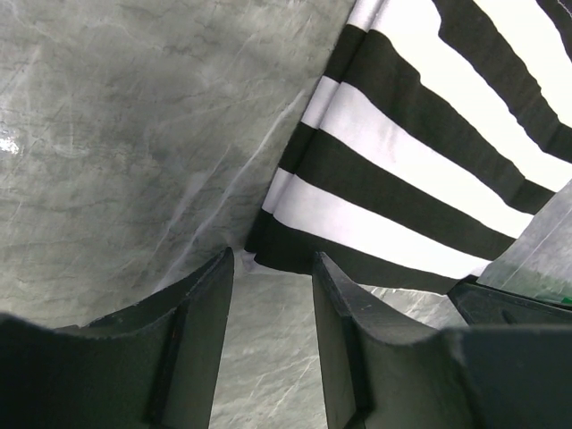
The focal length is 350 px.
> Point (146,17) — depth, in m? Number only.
0.100
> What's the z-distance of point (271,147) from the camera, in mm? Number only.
139
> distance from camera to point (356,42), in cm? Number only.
13.0
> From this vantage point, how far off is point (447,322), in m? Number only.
0.297
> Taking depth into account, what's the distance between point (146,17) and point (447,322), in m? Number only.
0.304
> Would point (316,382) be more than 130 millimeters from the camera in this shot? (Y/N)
Y
